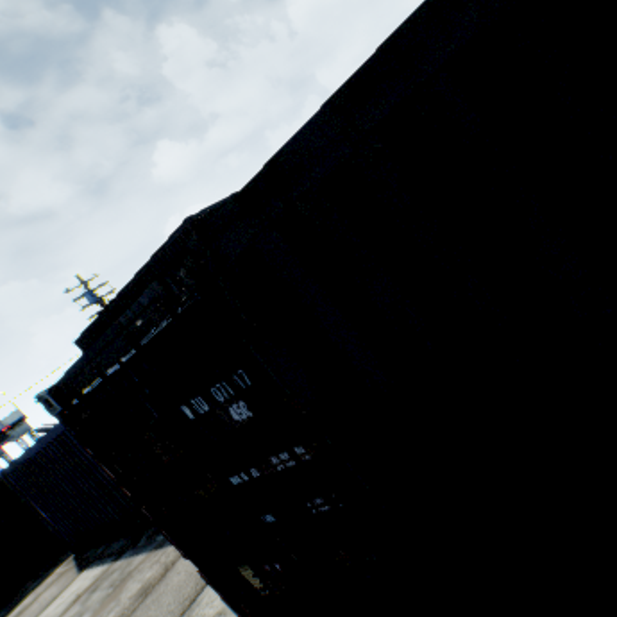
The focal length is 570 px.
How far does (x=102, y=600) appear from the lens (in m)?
11.3

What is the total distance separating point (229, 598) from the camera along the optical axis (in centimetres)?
515

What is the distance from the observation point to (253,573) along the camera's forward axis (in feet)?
15.5

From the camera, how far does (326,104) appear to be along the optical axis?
6.79ft

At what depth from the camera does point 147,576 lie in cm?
1054

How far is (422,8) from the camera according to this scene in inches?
66.3

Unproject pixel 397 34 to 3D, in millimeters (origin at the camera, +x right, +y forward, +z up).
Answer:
(305, 1776, 898)

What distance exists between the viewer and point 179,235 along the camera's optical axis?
20704mm

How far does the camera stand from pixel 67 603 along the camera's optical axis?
13151 mm

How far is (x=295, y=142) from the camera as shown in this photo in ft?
7.35
